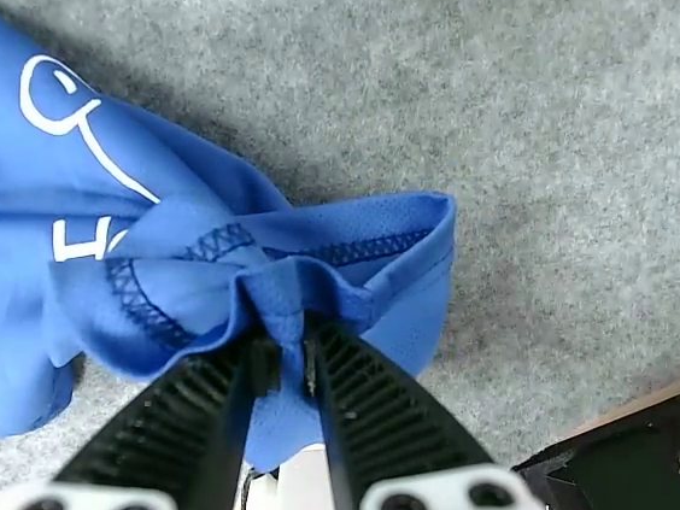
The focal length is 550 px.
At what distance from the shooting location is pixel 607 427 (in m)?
0.240

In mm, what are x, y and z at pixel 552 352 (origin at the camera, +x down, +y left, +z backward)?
(40, -87, -233)

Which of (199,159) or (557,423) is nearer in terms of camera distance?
(199,159)

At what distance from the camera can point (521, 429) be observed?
0.793 feet

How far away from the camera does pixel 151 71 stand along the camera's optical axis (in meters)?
0.200

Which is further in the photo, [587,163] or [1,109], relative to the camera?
[587,163]

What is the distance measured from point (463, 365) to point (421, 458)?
154 millimetres

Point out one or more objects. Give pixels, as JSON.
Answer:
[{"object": "blue shirt", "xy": [180, 267]}]

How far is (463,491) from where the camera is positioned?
3.01 inches

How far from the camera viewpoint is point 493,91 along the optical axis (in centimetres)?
20.5

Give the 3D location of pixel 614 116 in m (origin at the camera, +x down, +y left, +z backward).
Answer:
(-0.051, -0.101, -0.208)

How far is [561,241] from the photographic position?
22.1 cm

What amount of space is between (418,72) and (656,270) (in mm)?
122

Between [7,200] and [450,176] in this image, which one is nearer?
[7,200]

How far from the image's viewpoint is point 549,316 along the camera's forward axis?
228 millimetres

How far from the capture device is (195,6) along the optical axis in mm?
194

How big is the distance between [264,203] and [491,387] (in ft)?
0.404

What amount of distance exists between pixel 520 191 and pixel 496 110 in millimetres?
32
